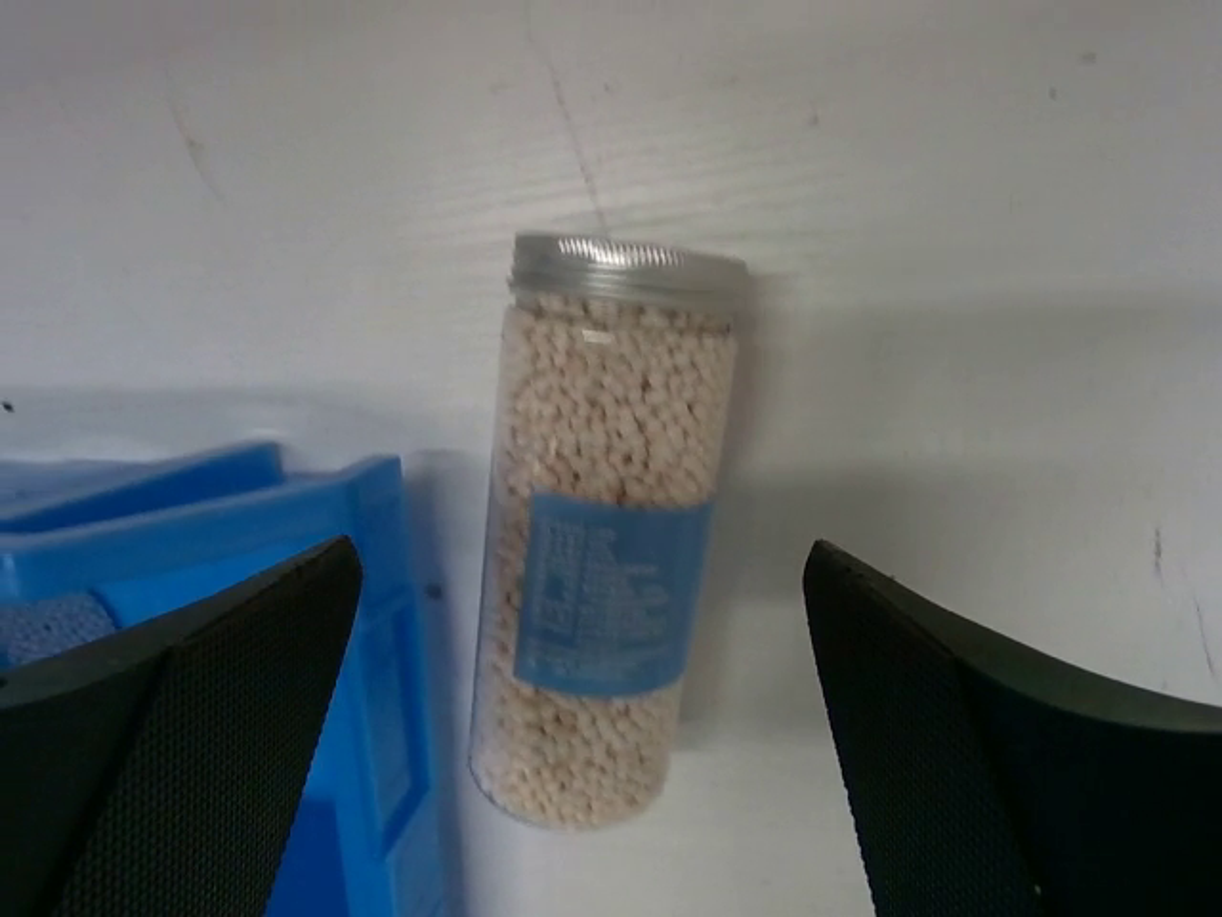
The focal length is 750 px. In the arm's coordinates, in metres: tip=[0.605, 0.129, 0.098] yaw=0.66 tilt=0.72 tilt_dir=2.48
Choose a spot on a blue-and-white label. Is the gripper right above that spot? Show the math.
Blue-and-white label: at (613, 572)
Where the gripper would land: (604, 525)
Offset right in the image ≈ 0.002 m
Offset up in the image ≈ -0.012 m
Image right, in the arm's axes = (cos(yaw), sin(yaw)) = (cos(0.66), sin(0.66)) = (0.790, 0.613)
Image up, in the arm's axes = (-sin(yaw), cos(yaw)) = (-0.613, 0.790)
Move = offset right × image right + offset up × image up = 0.002 × (0.790, 0.613) + (-0.012) × (-0.613, 0.790) = (0.009, -0.008) m
Goal = tip + move = (0.605, 0.129) + (0.009, -0.008) = (0.614, 0.121) m
Distance to move = √(0.009² + (-0.008)²) = 0.012 m
Lined up (within 0.02 m)? 0.012 < 0.02, so yes
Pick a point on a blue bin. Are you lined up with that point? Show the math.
Blue bin: at (363, 858)
Where the gripper would land: (604, 525)
Offset right in the image ≈ -0.072 m
Offset up in the image ≈ -0.106 m
Image right, in the arm's axes = (cos(yaw), sin(yaw)) = (cos(0.66), sin(0.66)) = (0.790, 0.613)
Image up, in the arm's axes = (-sin(yaw), cos(yaw)) = (-0.613, 0.790)
Move = offset right × image right + offset up × image up = -0.072 × (0.790, 0.613) + (-0.106) × (-0.613, 0.790) = (0.008, -0.128) m
Goal = tip + move = (0.605, 0.129) + (0.008, -0.128) = (0.613, 0.001) m
Distance to move = √(0.008² + (-0.128)²) = 0.128 m
Lined up (within 0.02 m)? 0.128 ≥ 0.02, so no
